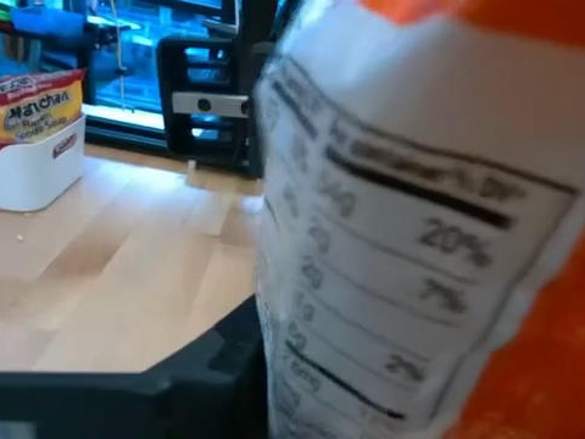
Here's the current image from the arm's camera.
Query: Would you say pixel 327,384 is behind pixel 22,49, depth-wise, from the camera's view? True or false?
Result: False.
Query: Would you say pixel 568,73 is behind pixel 82,44, depth-wise, from the camera's view? True or false?
Result: False.
Query: Would you say pixel 100,76 is behind pixel 212,362, depth-wise, from the camera's view? True or false?
Result: True.
